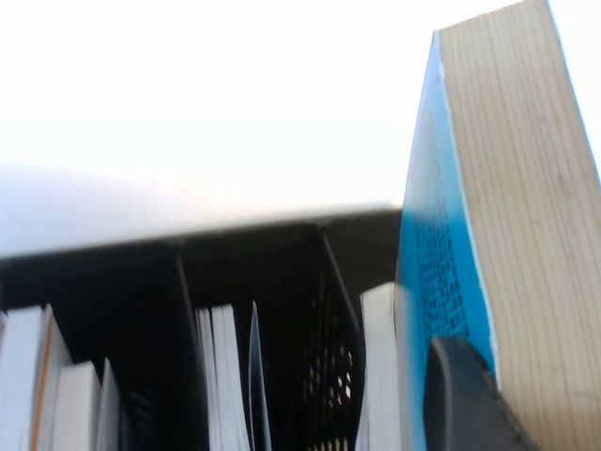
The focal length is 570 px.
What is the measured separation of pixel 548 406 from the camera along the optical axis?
0.286ft

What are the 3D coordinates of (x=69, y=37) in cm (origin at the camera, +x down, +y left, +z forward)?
(-8.1, 9.4, 23.7)

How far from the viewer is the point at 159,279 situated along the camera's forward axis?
31.1 cm

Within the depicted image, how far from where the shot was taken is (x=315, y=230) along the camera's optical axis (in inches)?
13.24

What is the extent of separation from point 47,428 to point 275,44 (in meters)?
0.196

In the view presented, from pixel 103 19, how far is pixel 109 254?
12.1cm

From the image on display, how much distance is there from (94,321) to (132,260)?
41mm

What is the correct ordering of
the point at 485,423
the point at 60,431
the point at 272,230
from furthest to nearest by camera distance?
the point at 272,230, the point at 60,431, the point at 485,423

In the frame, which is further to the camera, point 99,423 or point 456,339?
point 99,423

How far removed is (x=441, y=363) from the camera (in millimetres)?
98

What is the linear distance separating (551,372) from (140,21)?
21.7cm

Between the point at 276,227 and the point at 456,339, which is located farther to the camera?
the point at 276,227

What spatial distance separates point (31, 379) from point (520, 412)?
208mm

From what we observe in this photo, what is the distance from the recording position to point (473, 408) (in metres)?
0.083

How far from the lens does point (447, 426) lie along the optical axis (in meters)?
0.079

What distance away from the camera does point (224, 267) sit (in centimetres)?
32.6

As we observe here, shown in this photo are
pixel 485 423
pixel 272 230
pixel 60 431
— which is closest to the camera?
pixel 485 423

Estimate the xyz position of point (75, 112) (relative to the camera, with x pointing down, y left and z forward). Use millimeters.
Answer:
(-54, 99, 256)

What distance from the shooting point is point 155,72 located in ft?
0.845

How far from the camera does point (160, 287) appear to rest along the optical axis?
31.3 cm

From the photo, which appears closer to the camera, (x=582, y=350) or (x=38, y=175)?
(x=582, y=350)

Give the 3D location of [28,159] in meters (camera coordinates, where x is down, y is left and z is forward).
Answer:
(-0.034, 0.123, 0.263)

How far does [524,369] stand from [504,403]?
0.010 metres
